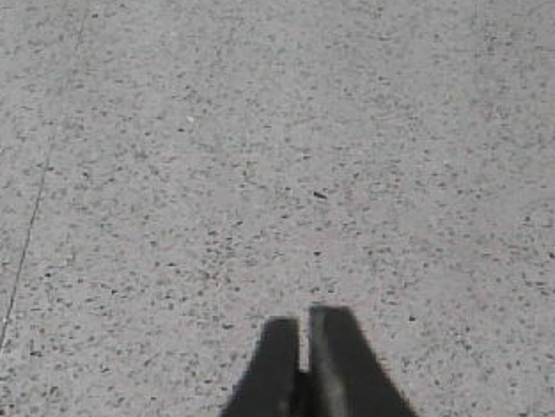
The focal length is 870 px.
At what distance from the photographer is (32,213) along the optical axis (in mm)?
382

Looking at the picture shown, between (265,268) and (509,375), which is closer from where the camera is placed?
(509,375)

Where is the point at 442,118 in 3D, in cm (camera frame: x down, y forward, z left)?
(-4.4, 41.9, -8.0)

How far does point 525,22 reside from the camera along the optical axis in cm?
47.4

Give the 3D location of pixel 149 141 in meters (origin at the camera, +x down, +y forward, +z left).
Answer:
(-0.032, 0.413, 0.060)

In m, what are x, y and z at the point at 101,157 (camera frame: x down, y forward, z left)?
(-0.024, 0.406, 0.081)

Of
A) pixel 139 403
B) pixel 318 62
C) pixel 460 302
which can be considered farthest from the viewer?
pixel 318 62

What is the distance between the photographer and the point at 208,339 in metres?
0.334

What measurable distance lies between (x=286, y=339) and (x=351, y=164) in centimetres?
29.6

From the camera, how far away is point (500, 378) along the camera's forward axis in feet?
1.045

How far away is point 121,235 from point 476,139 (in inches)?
6.64

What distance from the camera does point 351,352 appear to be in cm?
10.2

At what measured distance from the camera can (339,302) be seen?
344 mm

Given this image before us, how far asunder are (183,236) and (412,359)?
0.108 m

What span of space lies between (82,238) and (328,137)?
12.3 centimetres

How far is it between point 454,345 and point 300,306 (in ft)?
0.197

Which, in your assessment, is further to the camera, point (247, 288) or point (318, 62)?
point (318, 62)

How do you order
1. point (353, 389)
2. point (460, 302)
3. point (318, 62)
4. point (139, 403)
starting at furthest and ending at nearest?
1. point (318, 62)
2. point (460, 302)
3. point (139, 403)
4. point (353, 389)

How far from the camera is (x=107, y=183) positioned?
0.394 meters

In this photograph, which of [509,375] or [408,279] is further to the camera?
[408,279]

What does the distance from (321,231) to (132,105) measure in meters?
0.125

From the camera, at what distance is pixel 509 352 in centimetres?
32.6

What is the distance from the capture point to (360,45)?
1.518ft
